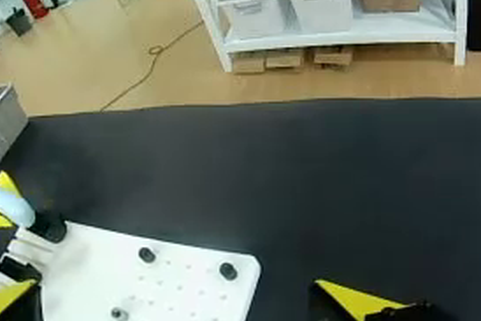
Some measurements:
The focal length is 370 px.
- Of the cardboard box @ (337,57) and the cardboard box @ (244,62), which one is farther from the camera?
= cardboard box @ (244,62)
